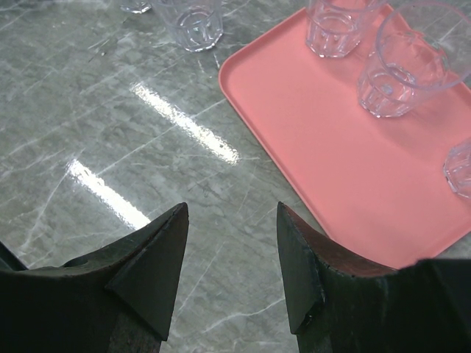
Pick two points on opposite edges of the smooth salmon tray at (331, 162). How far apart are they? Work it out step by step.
Physical size: about 31.0 cm
Edges: (290, 16), (456, 240)
Size in pixels = sqrt((456 - 290)^2 + (240 - 16)^2) = 279 px
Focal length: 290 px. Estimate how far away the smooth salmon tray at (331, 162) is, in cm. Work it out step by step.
Distance = focal length * physical size / size in pixels = 290 * 31.0 / 279 = 32.2 cm
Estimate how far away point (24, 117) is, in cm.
36.7
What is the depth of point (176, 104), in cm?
35.3
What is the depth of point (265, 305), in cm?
30.5
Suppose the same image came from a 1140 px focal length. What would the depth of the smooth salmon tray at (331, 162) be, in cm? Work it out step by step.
Distance = focal length * physical size / size in pixels = 1140 * 31.0 / 279 = 126.7 cm
